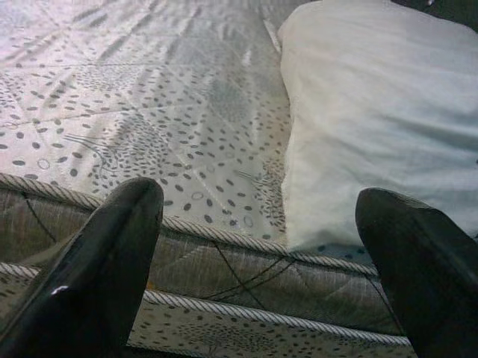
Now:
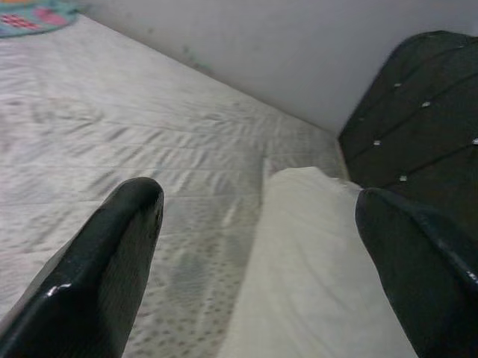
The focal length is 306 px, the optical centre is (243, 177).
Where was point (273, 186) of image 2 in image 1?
[292, 18]
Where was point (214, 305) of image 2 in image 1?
[264, 123]
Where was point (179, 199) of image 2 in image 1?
[187, 39]
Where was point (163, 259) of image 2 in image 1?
[191, 82]
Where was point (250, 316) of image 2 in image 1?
[329, 88]
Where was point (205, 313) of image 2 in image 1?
[257, 129]
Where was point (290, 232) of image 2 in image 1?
[341, 21]
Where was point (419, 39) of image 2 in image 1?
out of view
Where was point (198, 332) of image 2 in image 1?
[256, 142]
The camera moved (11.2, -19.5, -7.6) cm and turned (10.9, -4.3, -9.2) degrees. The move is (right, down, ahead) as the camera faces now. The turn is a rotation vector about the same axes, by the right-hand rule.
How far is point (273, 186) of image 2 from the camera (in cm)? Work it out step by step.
In image 1: (292, 18)
Lens distortion: small
With the camera's turn undone = (292, 18) rotated by (-10.9, 4.3, 9.2) degrees = (330, 95)
Shift in y = 95 − 186 = -91 px
Pixels from centre = 95 − 177 = -82 px
Depth = (focal length × move down − pixels from centre × move ahead) ÷ shift = (306 × (-19.5) − (-82) × (-7.6)) ÷ (-91) = (-5967 − 623.2) ÷ (-91) = -6590.2 ÷ (-91) = 72.4 cm
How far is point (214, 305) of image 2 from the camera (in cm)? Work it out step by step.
In image 1: (264, 123)
Lens distortion: small
With the camera's turn undone = (264, 123) rotated by (-10.9, 4.3, 9.2) degrees = (290, 187)
Shift in y = 187 − 305 = -118 px
Pixels from centre = 187 − 177 = 10 px
Depth = (focal length × move down − pixels from centre × move ahead) ÷ shift = (306 × (-19.5) − 10 × (-7.6)) ÷ (-118) = (-5967 − (-76)) ÷ (-118) = -5891 ÷ (-118) = 49.9 cm
